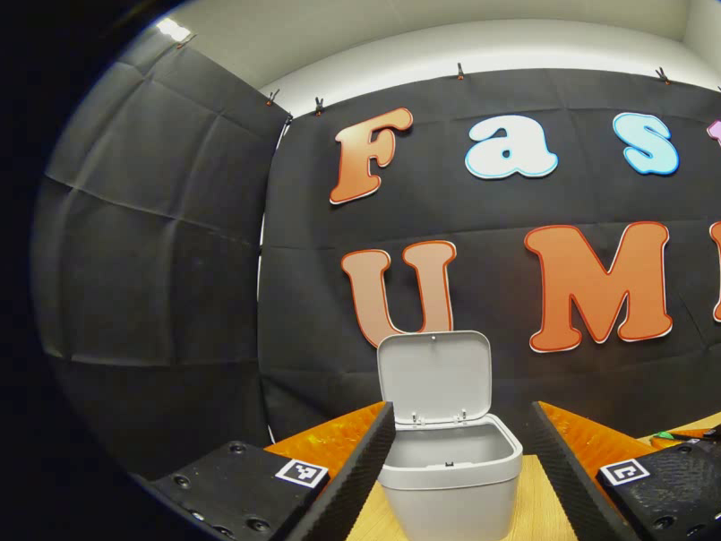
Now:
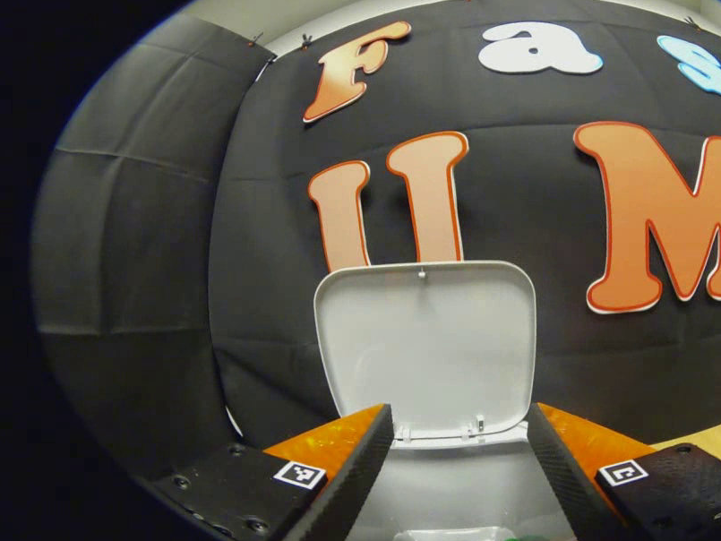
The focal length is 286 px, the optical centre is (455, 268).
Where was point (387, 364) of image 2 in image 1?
[413, 382]
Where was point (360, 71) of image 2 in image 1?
[374, 162]
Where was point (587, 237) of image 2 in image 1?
[529, 306]
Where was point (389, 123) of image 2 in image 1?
[400, 217]
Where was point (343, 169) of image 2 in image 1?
[370, 254]
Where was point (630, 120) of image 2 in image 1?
[567, 221]
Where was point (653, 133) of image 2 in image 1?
[582, 229]
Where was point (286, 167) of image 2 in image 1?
[318, 240]
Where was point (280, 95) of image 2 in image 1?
[304, 165]
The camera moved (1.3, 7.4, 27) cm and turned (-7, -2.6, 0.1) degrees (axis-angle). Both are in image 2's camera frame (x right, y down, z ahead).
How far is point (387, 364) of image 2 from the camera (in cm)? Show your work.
Same point in image 1: (413, 382)
Lens distortion: too large to triangulate
Depth ≈ 26.8 cm
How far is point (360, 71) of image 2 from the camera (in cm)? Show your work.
Same point in image 1: (374, 162)
Lens distortion: too large to triangulate
Depth ≈ 52.6 cm
